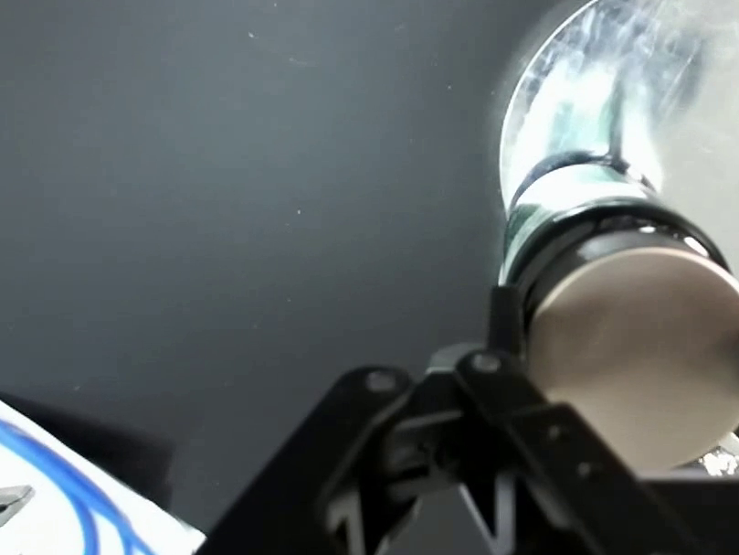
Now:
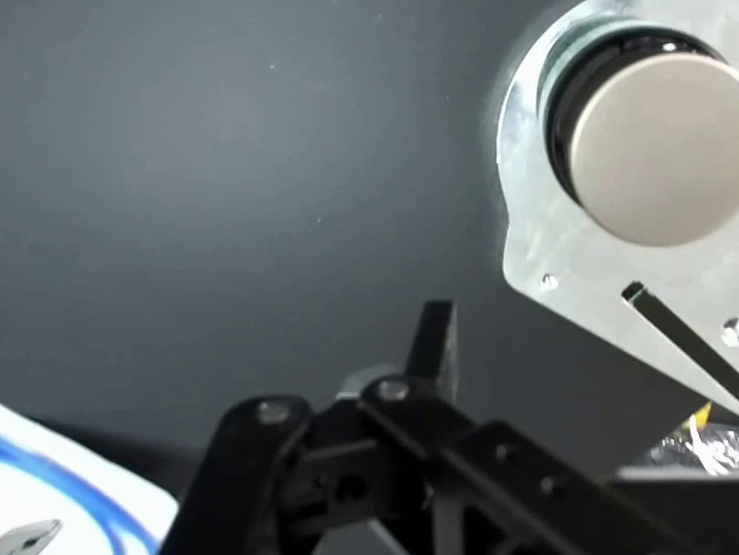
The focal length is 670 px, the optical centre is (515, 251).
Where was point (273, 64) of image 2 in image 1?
[251, 33]
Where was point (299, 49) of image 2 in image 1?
[280, 19]
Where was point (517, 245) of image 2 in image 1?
hidden
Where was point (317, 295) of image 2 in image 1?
[294, 292]
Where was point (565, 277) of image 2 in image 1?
hidden
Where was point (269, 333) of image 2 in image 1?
[241, 326]
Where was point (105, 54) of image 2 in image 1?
[63, 8]
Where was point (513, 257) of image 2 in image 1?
hidden
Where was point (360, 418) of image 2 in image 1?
on the gripper
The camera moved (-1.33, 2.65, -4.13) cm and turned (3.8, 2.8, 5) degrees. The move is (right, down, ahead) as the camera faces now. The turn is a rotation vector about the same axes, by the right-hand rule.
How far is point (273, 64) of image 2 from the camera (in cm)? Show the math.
Match in image 1: (251, 33)
Lens distortion: small
Without the rotation = (251, 33) rotated by (-3.8, -2.8, -5) degrees = (201, 102)
Disparity in x = 201 - 273 = -72 px
Pixels from centre = 201 - 515 = -314 px
Depth = (focal length * move right - pixels from centre * move ahead) / disparity = (670 * (-1.33) - (-314) * (-4.13)) / (-72) = (-891.1 - 1296.82) / (-72) = -2187.92 / (-72) = 30.4 cm
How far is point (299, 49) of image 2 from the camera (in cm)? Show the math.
Match in image 1: (280, 19)
Lens distortion: small
Without the rotation = (280, 19) rotated by (-3.8, -2.8, -5) degrees = (230, 86)
Disparity in x = 230 - 299 = -69 px
Pixels from centre = 230 - 515 = -285 px
Depth = (focal length * move right - pixels from centre * move ahead) / disparity = (670 * (-1.33) - (-285) * (-4.13)) / (-69) = (-891.1 - 1177.05) / (-69) = -2068.15 / (-69) = 30.0 cm
